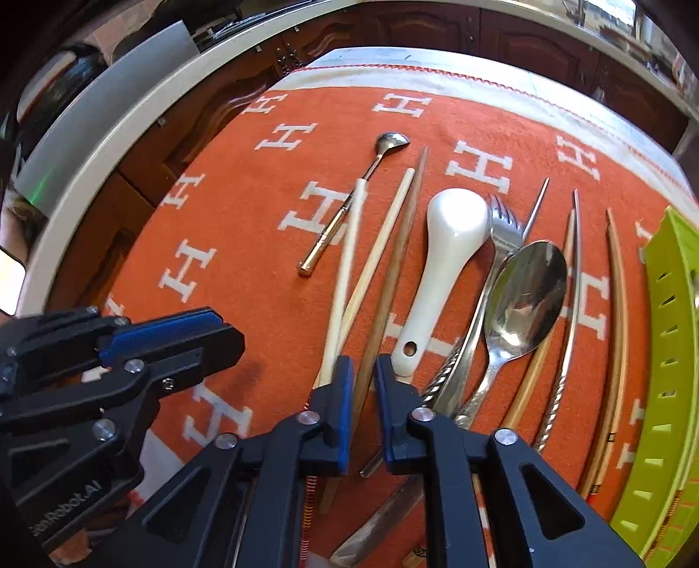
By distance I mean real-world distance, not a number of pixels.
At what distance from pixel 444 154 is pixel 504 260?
0.337ft

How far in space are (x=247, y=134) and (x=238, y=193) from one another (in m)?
0.098

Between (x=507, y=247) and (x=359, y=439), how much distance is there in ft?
0.389

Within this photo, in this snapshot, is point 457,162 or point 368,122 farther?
point 368,122

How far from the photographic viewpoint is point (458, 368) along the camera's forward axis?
11.6 centimetres

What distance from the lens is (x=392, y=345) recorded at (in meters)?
0.130

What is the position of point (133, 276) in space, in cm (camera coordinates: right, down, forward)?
(-21.6, -2.1, 18.3)

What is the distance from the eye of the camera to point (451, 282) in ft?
0.415

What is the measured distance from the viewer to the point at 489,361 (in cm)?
11.5

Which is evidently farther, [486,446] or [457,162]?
[457,162]

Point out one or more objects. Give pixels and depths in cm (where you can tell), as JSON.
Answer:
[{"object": "brown chopstick", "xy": [398, 258], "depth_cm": 14.4}, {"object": "white ceramic spoon", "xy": [449, 244], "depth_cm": 12.7}, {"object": "large metal spoon", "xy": [524, 297], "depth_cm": 11.0}, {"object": "fork", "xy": [505, 227], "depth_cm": 12.2}, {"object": "green tray", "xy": [672, 349]}]

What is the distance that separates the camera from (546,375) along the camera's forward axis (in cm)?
11.0

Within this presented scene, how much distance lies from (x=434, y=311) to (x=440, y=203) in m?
0.060

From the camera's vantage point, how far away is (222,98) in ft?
1.007

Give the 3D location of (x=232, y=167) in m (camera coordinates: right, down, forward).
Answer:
(-0.121, -0.122, 0.207)

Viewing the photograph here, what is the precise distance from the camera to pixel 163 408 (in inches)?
5.25

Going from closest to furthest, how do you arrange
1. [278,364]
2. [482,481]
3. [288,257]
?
1. [482,481]
2. [278,364]
3. [288,257]

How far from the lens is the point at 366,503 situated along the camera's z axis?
0.102 m
